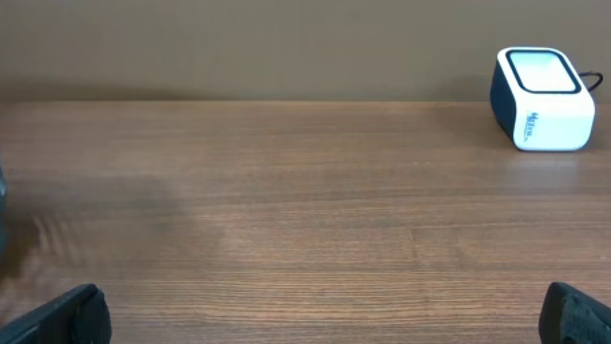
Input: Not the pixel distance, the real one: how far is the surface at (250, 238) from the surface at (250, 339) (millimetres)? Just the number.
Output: 99
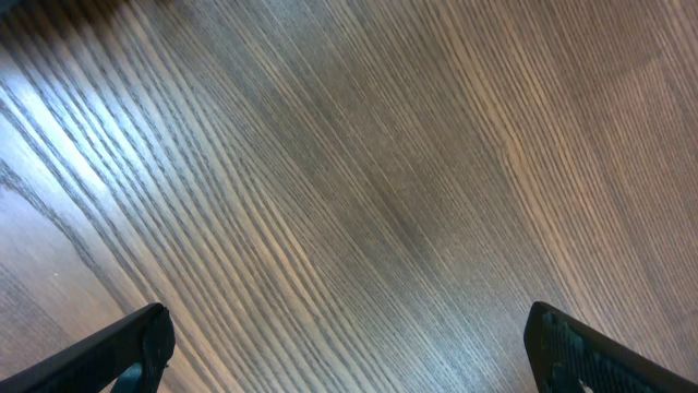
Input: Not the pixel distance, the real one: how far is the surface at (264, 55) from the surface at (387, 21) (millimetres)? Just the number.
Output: 65
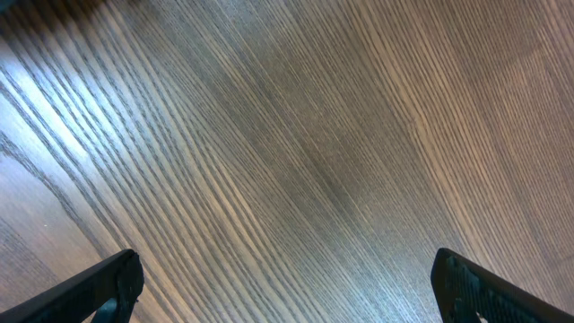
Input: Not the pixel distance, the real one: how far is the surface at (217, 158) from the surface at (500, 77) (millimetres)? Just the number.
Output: 198
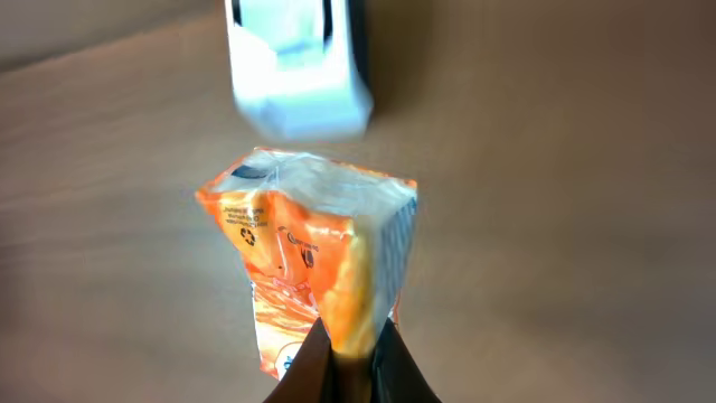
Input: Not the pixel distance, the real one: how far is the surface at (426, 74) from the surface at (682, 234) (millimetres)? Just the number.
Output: 178
